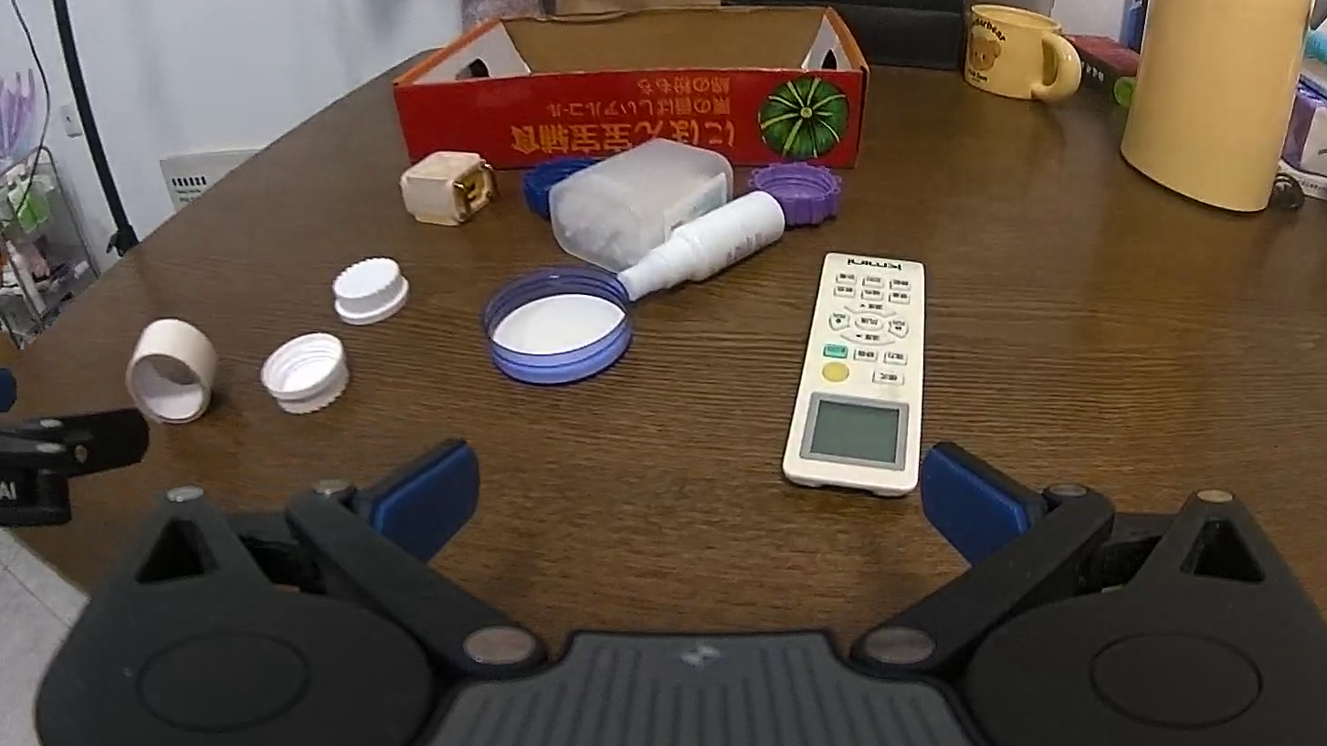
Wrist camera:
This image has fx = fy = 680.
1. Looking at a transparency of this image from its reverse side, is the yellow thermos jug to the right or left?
Left
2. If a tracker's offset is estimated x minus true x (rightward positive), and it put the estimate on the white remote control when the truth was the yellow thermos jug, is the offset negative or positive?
Negative
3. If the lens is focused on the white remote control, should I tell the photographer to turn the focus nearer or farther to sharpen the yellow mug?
Farther
